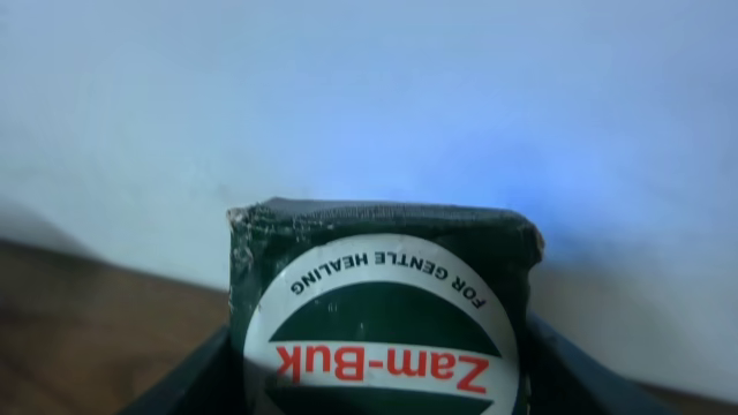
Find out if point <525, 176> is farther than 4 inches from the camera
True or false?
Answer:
True
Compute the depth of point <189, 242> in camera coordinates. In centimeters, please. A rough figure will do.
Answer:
35 centimeters
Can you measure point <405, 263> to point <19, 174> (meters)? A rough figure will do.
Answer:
0.45 meters
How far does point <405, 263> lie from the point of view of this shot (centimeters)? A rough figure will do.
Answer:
7 centimeters
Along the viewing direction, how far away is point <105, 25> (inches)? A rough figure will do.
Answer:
8 inches
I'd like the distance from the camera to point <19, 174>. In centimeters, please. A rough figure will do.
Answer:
36 centimeters
